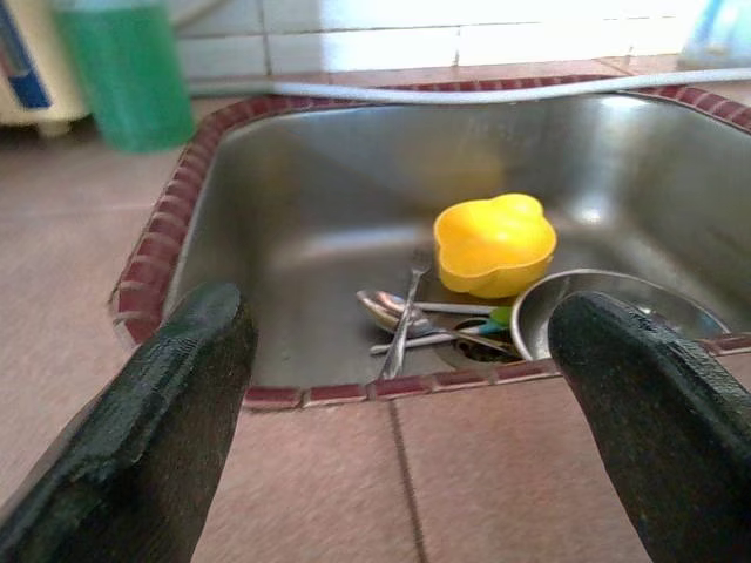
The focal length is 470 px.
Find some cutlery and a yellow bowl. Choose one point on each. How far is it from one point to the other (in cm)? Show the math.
Cutlery: pixel (405, 318), depth: about 39.1 cm
Yellow bowl: pixel (493, 244), depth: about 42.2 cm
Gap in the image plane: about 10.3 cm
Depth gap = 42.2 - 39.1 = 3.1 cm
Straight-line distance = sqrt(gap in the image plane^2 + depth gap^2) = sqrt(10.3^2 + 3.1^2) = 10.8 cm
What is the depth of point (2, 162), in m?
0.30
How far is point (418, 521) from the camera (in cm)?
11.6
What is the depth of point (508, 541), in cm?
11.1
